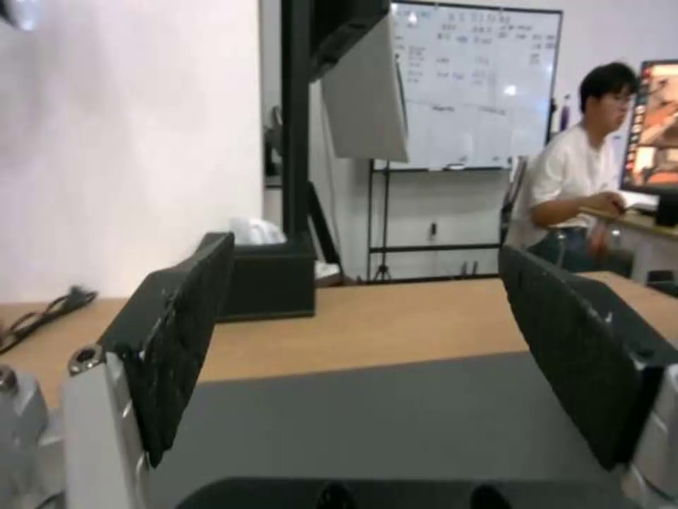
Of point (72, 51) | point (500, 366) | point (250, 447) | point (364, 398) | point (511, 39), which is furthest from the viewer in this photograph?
point (511, 39)

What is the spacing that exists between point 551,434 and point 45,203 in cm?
85.5

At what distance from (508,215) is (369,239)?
116.9cm

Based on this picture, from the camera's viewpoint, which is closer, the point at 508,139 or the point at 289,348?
the point at 289,348

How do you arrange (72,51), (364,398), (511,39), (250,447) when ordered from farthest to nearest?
(511,39) > (72,51) > (364,398) > (250,447)

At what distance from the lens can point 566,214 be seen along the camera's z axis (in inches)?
71.16

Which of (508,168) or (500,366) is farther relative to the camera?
(508,168)

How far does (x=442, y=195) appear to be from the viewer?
326.4cm

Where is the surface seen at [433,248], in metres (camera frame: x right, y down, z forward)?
(0.910, -0.052, 3.301)

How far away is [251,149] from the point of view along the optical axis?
68.4 cm

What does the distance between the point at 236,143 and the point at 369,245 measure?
7.963ft

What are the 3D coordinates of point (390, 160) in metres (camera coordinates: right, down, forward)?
(0.279, -0.386, 1.854)

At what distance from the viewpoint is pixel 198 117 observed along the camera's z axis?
25.72 inches

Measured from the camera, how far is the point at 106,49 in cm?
60.4

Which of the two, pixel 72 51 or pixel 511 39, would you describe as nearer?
pixel 72 51

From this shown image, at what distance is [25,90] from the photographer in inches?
23.30

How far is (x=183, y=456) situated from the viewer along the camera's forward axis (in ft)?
1.168

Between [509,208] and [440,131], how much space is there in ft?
3.259

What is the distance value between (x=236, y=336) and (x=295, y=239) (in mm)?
181

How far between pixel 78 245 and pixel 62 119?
0.173 metres

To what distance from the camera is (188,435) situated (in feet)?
1.240

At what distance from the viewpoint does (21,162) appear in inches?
23.95

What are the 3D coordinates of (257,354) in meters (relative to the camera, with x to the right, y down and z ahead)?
(-0.123, 0.113, 0.523)
